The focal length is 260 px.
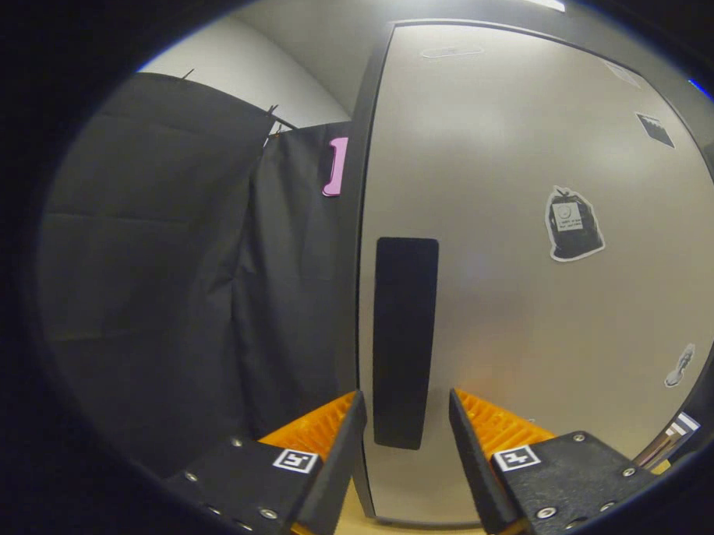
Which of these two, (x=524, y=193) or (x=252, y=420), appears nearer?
(x=524, y=193)

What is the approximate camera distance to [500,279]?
12.2 centimetres

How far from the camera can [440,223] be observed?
0.134m

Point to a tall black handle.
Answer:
(404, 343)

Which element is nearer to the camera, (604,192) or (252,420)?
(604,192)

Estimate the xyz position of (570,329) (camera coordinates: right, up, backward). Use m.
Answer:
(0.121, -0.041, -0.105)

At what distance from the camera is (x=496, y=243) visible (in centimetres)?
12.4

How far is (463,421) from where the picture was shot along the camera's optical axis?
87mm

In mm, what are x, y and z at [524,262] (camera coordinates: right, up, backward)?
(90, 5, -118)

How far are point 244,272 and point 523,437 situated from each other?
100.4cm

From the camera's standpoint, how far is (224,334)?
2.794 feet

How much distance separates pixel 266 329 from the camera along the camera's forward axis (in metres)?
0.881

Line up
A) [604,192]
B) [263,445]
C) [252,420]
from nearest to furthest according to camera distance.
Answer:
[263,445] < [604,192] < [252,420]

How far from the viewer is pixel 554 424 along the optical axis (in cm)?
9.9

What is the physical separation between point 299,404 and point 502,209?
0.984m

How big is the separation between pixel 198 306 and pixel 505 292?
0.951 metres

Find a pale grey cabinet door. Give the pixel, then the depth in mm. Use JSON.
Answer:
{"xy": [530, 319], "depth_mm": 115}

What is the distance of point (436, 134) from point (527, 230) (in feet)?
0.293

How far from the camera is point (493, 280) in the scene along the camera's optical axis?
124 millimetres
